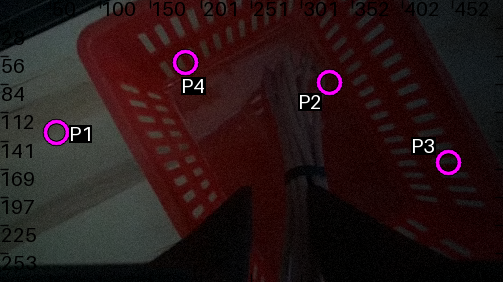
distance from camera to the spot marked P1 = 16 cm.
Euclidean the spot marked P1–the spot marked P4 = 8 cm.
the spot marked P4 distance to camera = 15 cm.
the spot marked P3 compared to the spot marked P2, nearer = The spot marked P3.
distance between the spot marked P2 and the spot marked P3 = 7 cm.
